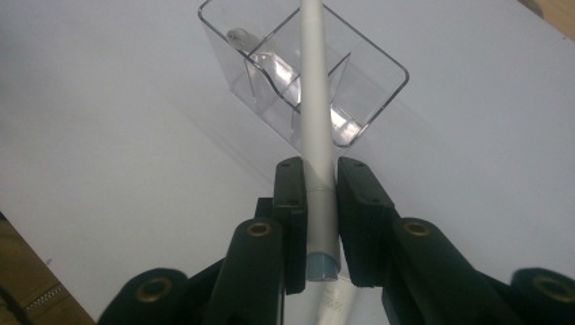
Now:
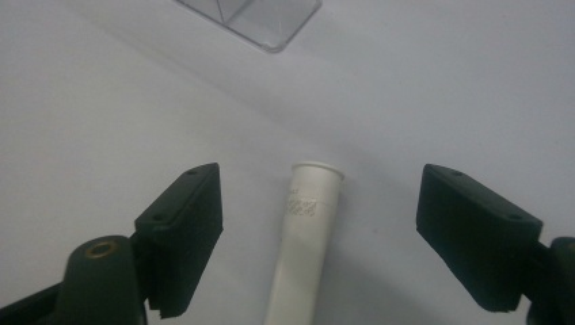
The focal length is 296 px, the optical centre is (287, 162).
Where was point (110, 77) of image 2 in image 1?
[206, 174]
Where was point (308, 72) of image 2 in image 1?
hidden
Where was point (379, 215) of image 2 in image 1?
[375, 304]
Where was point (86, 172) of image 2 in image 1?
[192, 247]
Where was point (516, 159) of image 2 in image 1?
hidden
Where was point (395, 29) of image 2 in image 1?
[413, 161]
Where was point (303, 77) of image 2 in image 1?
hidden
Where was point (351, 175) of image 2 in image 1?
hidden
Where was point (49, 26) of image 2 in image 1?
[161, 121]
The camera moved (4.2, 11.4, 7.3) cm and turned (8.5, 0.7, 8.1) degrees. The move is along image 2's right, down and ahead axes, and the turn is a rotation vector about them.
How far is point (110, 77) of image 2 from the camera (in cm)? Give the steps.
In image 1: (206, 174)
Lens distortion: small
With the camera's turn undone = (206, 174) rotated by (-8.5, -0.7, -8.1) degrees = (206, 230)
Parallax in y = 230 − 77 = 153 px
Pixels from centre = 230 − 162 = 68 px
Depth = (focal length × move down − pixels from centre × move ahead) / parallax = (296 × 11.4 − 68 × 7.3) / 153 = (3374.4 − 496.4) / 153 = 2878 / 153 = 18.8 cm
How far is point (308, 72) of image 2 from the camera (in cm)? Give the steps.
In image 1: hidden, so can't triangulate
Depth ≈ 18.6 cm
